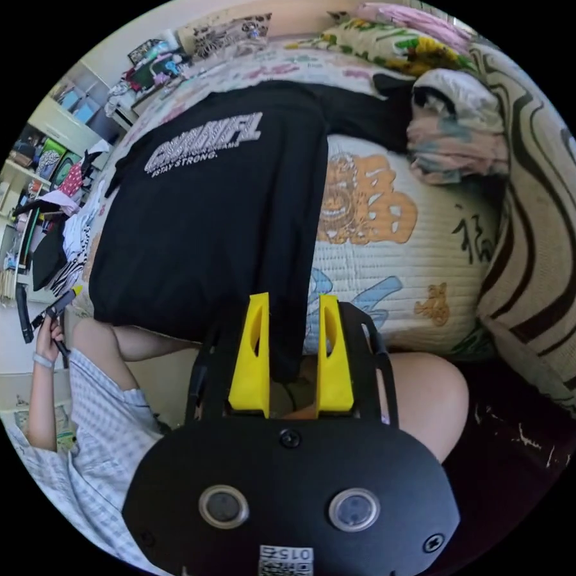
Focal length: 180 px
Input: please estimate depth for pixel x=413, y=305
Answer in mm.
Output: 170 mm
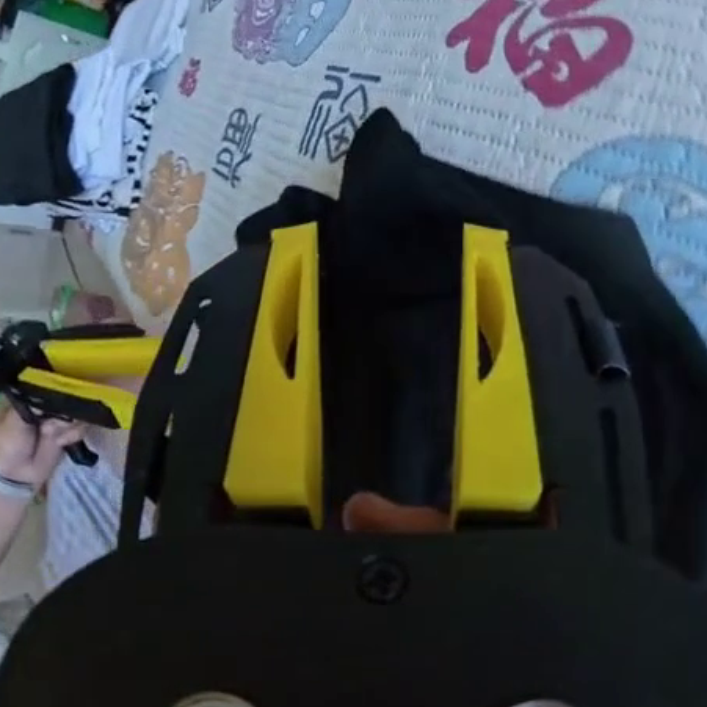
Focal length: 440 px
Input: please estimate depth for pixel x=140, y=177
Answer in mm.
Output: 474 mm
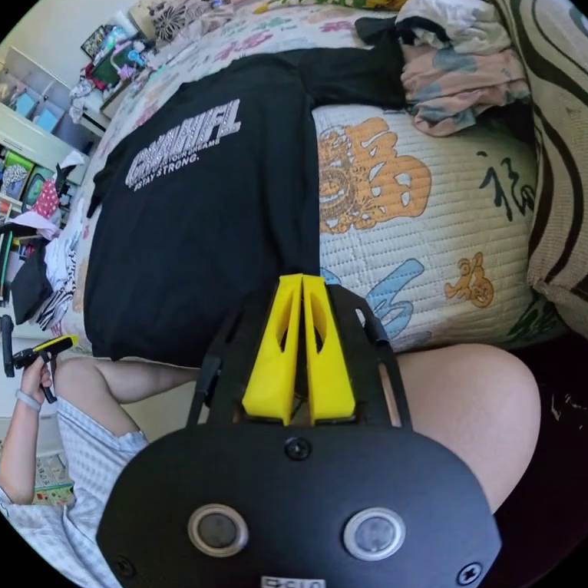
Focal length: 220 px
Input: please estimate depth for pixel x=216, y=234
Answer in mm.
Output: 247 mm
